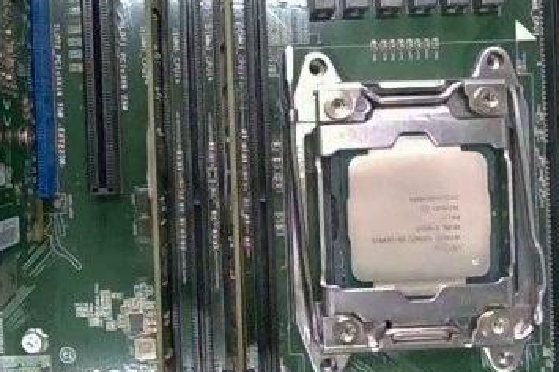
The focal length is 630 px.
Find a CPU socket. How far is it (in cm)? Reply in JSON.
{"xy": [418, 248], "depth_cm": 19.0}
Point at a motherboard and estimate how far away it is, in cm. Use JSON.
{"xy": [134, 89], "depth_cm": 19.7}
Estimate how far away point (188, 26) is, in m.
0.195
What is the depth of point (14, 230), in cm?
16.6
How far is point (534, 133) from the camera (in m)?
0.197
